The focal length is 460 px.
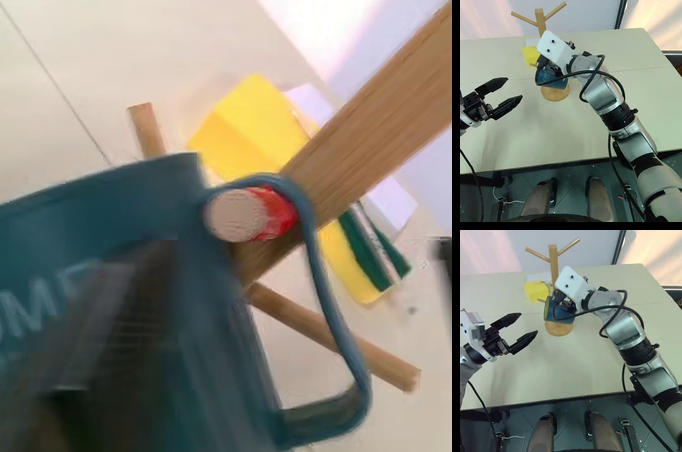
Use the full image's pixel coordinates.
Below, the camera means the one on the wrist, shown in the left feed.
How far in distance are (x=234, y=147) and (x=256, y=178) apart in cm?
26.2

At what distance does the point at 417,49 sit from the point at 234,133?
28.0cm

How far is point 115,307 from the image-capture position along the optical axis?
2.76 inches

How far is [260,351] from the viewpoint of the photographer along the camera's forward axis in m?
0.134

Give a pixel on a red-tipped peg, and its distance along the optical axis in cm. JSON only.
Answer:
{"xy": [250, 214], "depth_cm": 10.7}

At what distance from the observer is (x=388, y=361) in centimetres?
15.5

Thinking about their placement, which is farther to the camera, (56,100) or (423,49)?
(56,100)

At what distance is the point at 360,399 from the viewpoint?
0.419 ft

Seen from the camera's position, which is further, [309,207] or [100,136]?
[100,136]

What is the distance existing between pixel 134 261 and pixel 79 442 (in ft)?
0.101

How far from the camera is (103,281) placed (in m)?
0.076

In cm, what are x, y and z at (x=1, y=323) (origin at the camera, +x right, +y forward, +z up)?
(-4.7, 9.9, -2.1)

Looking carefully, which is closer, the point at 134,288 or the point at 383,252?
the point at 134,288

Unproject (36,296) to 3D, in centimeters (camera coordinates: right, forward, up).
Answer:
(-3.9, 9.6, -1.4)

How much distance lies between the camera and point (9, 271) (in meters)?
0.096

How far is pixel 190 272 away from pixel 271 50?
60.6 centimetres

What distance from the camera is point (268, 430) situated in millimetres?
127

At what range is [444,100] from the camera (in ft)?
0.354
